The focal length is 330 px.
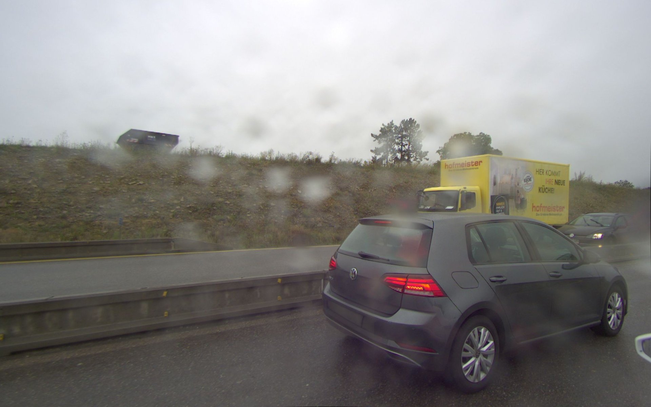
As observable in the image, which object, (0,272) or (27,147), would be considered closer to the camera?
(0,272)

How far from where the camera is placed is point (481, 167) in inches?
583

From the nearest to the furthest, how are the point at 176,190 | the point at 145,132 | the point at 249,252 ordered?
the point at 249,252, the point at 176,190, the point at 145,132

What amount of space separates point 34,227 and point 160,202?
5.40 meters

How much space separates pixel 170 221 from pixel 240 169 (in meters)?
8.53

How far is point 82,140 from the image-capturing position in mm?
21624

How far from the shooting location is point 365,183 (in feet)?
93.9

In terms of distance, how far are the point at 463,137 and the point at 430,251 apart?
77.6 meters

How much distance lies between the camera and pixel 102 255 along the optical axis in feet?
32.3

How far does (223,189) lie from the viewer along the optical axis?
2152 cm

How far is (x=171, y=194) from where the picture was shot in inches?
761

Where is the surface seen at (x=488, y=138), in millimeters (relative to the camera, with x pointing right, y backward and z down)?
(34803, -72599, -14099)

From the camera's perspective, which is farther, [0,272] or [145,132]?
[145,132]

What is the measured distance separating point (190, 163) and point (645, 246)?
24.2 metres

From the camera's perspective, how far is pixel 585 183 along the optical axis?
5090 centimetres

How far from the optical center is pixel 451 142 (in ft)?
242

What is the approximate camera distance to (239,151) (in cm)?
2934

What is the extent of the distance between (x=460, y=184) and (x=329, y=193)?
1226cm

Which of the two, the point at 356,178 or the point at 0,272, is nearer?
the point at 0,272

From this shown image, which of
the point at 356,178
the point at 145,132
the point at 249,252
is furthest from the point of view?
the point at 356,178

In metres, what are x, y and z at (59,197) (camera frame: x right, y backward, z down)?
(-13.30, -16.55, -0.41)

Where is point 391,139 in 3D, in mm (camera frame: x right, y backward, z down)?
(11078, -57959, -11119)

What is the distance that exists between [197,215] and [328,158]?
1634 cm
